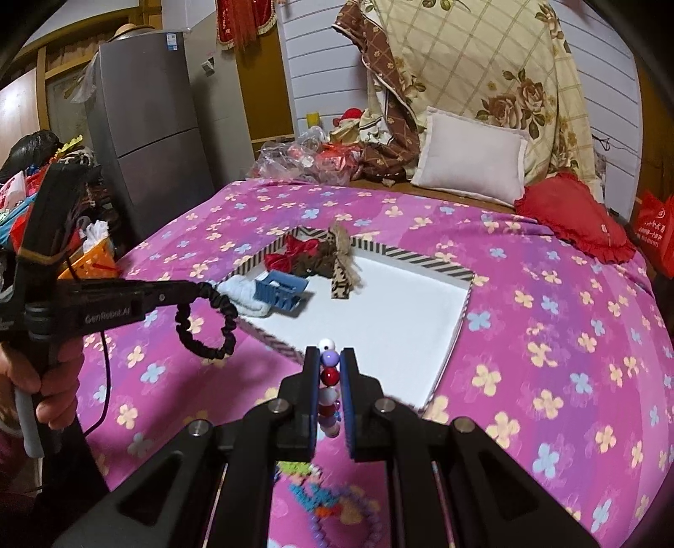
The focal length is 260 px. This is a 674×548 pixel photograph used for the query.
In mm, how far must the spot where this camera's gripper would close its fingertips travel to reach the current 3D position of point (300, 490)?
149

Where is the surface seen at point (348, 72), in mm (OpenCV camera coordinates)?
(108, -988, 868)

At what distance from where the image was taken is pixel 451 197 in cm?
72.7

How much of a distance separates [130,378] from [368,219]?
0.56 m

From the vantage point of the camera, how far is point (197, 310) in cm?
38.9

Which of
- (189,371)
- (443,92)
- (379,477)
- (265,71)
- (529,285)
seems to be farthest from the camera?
(265,71)

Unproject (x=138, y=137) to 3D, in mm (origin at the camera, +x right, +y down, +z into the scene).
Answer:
(-942, -764, 875)

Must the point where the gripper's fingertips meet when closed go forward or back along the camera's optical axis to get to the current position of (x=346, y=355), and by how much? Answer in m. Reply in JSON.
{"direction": "back", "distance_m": 0.018}

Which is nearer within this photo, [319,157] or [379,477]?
[379,477]

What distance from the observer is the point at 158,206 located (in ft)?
3.77

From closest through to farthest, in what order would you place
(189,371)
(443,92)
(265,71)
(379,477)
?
(379,477), (189,371), (443,92), (265,71)

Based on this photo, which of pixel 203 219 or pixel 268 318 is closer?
pixel 268 318

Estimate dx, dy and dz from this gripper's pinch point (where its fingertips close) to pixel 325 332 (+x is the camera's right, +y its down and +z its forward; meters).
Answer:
(-0.001, 0.019, 0.193)

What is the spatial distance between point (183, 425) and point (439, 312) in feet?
1.15

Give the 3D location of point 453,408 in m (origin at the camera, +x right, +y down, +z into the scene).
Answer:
(0.131, 0.122, 0.219)

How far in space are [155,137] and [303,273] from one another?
1277 mm

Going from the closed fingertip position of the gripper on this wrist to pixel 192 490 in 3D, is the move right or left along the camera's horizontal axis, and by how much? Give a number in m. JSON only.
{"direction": "left", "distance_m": 0.032}

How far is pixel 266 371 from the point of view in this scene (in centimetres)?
28.8

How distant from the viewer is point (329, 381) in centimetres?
11.3

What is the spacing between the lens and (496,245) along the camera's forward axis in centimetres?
43.0

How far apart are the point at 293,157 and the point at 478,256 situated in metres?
0.84

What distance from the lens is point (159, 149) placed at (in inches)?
39.97

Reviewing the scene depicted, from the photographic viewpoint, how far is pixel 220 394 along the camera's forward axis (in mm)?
266

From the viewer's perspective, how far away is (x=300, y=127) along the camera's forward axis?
1.18m

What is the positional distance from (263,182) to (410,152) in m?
0.55

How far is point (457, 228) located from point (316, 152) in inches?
28.26

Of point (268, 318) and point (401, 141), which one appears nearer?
point (268, 318)
